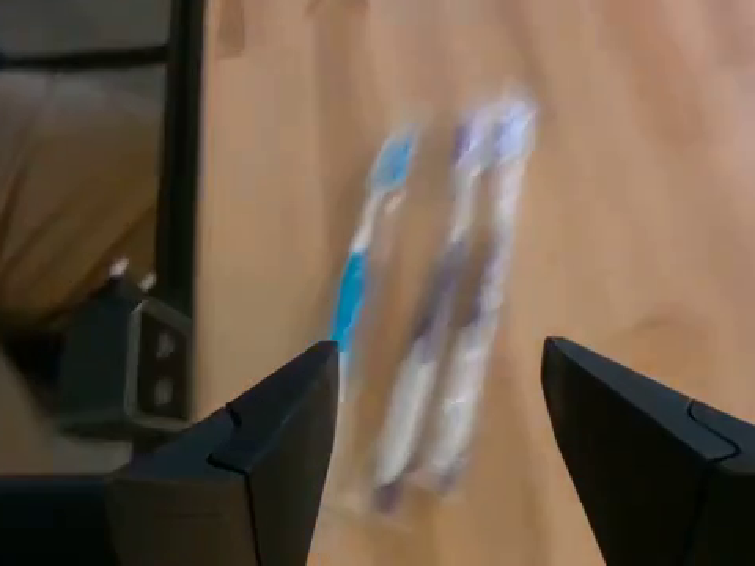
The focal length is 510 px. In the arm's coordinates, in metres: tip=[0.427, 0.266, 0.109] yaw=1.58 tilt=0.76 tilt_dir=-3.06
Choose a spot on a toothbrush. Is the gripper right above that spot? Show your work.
Toothbrush: at (417, 368)
Where the gripper would land: (446, 426)
Offset right in the picture ≈ -0.011 m
Offset up in the picture ≈ 0.024 m
Picture right, in the arm's axes = (cos(yaw), sin(yaw)) = (cos(1.58), sin(1.58)) = (-0.009, 1.000)
Picture up, in the arm's axes = (-sin(yaw), cos(yaw)) = (-1.000, -0.009)
Move = offset right * picture right + offset up * picture up = -0.011 * (-0.009, 1.000) + 0.024 * (-1.000, -0.009) = (-0.024, -0.011) m
Goal = tip + move = (0.427, 0.266) + (-0.024, -0.011) = (0.403, 0.255) m
Distance to move = sqrt((-0.024)^2 + (-0.011)^2) = 0.026 m
Lined up (within 0.02 m)? 0.026 >= 0.02, so no
